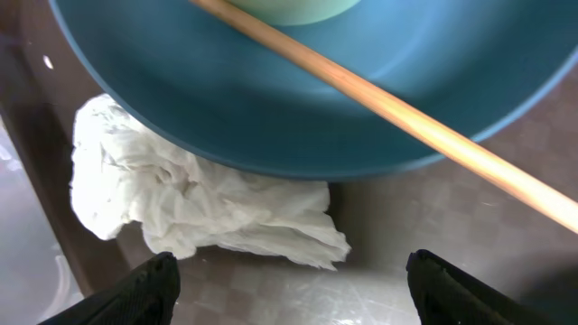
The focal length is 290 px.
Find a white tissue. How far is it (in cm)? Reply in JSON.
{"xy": [201, 203], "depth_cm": 11.9}
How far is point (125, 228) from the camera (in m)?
0.14
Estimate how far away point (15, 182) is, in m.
0.14
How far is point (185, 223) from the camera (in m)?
0.12
